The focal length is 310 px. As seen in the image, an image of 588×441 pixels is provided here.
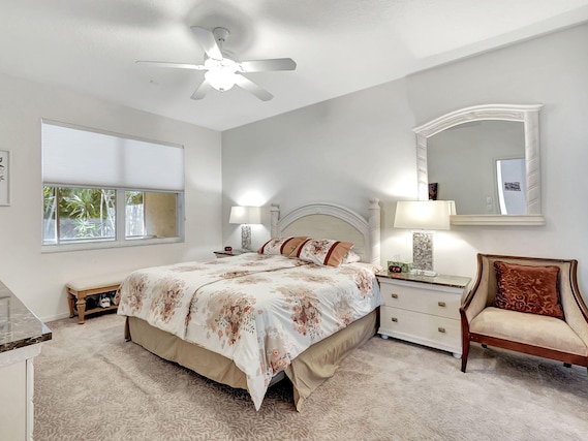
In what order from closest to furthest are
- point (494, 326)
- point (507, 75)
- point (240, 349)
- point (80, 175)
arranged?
point (240, 349) < point (494, 326) < point (507, 75) < point (80, 175)

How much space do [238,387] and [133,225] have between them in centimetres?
339

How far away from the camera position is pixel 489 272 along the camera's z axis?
2807 mm

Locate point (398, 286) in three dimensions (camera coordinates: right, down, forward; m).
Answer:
(1.03, 0.65, 3.05)

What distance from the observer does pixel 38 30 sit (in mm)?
2553

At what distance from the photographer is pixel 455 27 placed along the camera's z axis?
102 inches

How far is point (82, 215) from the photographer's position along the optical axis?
4090 millimetres

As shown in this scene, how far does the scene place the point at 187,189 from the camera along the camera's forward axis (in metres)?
5.09

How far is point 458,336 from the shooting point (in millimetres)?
2702

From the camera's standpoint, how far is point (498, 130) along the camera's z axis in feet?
9.65

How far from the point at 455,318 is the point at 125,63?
158 inches

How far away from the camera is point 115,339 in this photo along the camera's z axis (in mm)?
3119

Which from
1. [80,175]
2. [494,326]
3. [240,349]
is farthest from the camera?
[80,175]

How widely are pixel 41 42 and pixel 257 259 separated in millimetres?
2934

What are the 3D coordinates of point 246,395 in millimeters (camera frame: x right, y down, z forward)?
(-335, 1227, 2159)

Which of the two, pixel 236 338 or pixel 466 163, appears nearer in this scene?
pixel 236 338

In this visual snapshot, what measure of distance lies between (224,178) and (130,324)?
3128 millimetres

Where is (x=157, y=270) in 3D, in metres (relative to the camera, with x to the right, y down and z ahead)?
(-1.32, 0.48, 2.97)

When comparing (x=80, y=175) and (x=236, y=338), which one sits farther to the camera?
(x=80, y=175)

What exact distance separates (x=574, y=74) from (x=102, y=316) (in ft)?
18.0

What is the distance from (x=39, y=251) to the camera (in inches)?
141

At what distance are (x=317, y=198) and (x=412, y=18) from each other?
7.64 ft

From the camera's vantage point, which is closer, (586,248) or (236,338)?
(236,338)
